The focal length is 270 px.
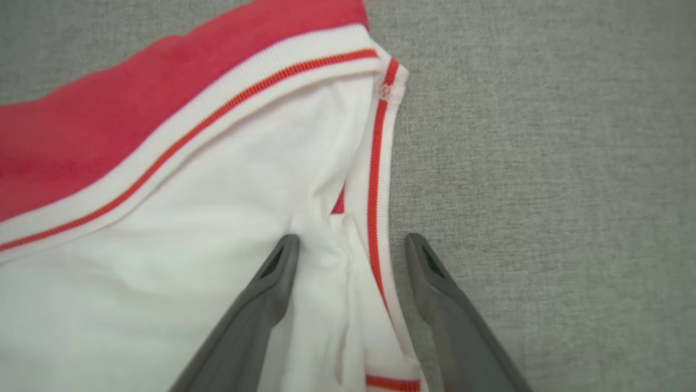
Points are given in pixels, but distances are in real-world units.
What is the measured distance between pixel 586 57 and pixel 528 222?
7.4 centimetres

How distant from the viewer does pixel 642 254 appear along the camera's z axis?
0.089 metres

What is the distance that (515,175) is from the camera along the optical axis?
94 mm

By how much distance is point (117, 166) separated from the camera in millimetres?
92

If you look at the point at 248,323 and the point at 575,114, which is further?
the point at 575,114

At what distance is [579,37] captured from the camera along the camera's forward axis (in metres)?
0.105

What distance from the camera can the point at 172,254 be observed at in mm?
92

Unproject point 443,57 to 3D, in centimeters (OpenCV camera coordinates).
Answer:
(3.7, -5.3, 10.2)

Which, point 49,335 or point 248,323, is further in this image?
point 49,335

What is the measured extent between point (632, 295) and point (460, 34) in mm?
112

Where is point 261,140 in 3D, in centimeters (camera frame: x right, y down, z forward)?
(-2.9, -1.9, 9.2)

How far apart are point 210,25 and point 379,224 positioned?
9.5 centimetres

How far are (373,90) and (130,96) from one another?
0.086m

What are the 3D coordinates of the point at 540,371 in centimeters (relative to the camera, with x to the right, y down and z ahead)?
(6.3, 5.7, 8.4)

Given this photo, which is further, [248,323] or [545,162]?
[545,162]

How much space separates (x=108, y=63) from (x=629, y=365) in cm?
21.9

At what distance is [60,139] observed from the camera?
91 millimetres

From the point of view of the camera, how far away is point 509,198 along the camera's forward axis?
9.2cm

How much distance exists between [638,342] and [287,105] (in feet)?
0.469

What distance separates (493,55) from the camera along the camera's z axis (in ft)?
0.336

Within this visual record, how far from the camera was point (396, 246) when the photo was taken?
0.091 m
